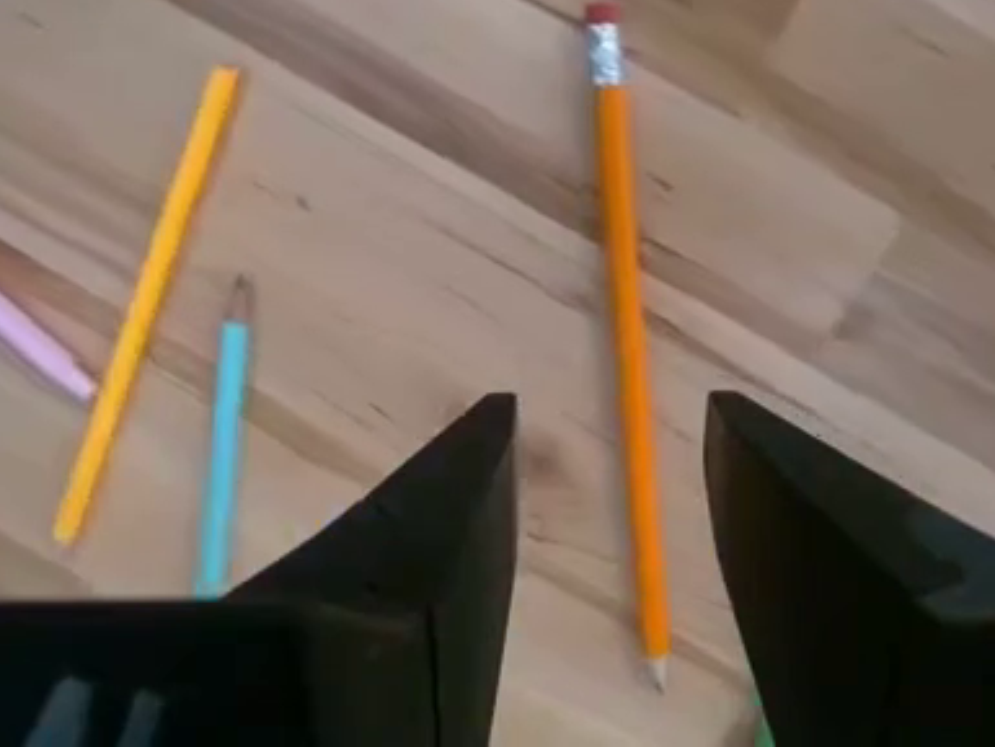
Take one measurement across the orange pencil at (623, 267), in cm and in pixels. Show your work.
Actual span ≈ 19.1 cm
Edge pixels: (602, 3), (657, 685)
Span in pixels = √((657 - 602)² + (685 - 3)²) = 684 px
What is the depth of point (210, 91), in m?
0.22
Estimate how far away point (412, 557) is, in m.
0.06
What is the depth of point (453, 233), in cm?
22.3
